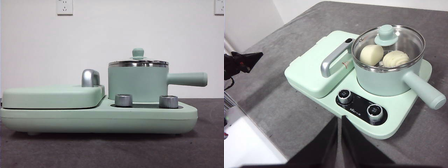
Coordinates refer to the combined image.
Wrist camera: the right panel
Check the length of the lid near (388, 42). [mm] around 155 mm
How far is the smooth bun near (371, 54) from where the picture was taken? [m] The camera is 0.381 m from the smooth bun near (371, 54).
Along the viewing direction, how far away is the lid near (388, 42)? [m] Its depth is about 0.335 m.
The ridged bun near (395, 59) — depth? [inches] Looks like 14.0 in.
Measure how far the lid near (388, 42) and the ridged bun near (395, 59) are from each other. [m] About 0.044 m.
